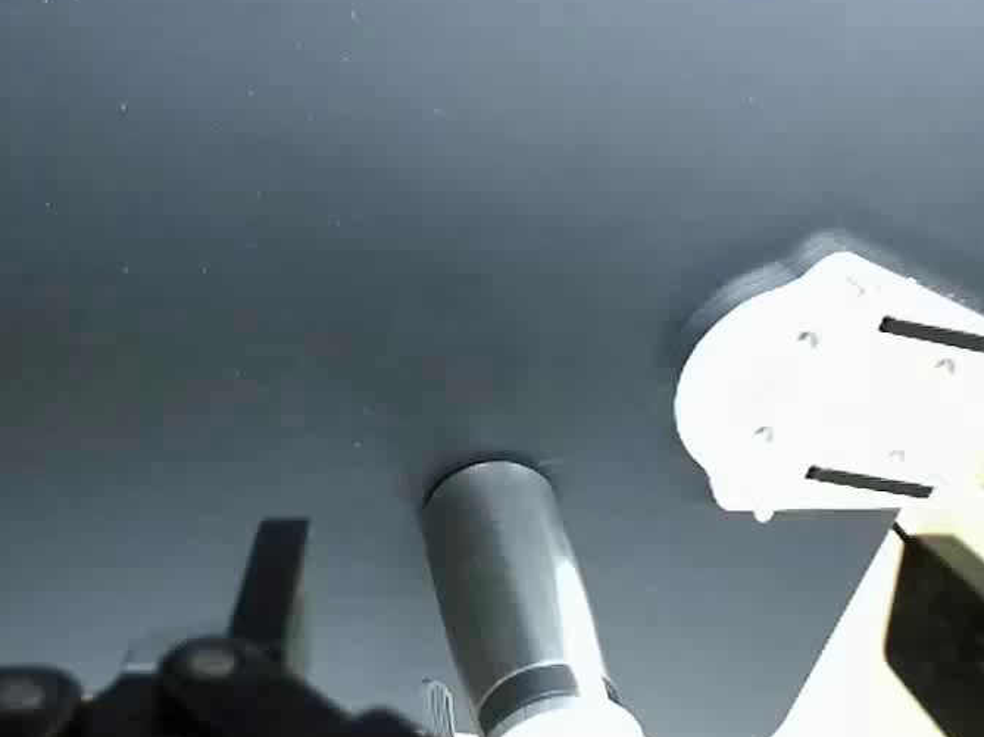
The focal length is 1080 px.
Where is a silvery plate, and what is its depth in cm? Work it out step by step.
Position in the image: (825, 403)
Edges: (815, 509), (929, 283)
Span in the image = sqrt((929 - 815)^2 + (509 - 283)^2) = 253 px
True span ≈ 16.8 cm
Distance = focal length * true span / span in the image = 1080 * 16.8 / 253 = 71.7 cm
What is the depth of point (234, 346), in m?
0.669
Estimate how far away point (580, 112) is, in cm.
61.6
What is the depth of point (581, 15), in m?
0.590
